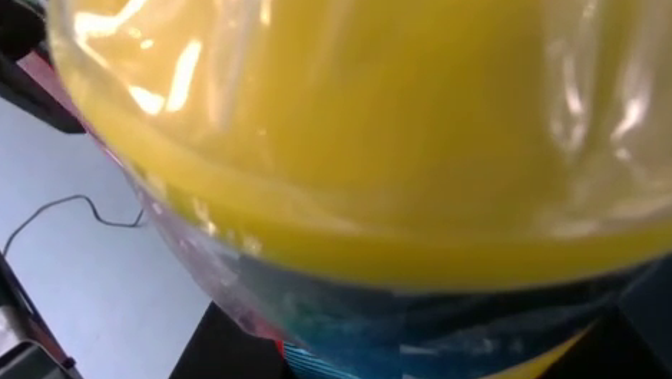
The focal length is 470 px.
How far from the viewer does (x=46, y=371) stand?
47.9 centimetres

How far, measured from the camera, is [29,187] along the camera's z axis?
64.35 inches

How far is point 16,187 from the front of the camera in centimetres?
164.8

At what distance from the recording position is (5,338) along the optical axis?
18.70 inches
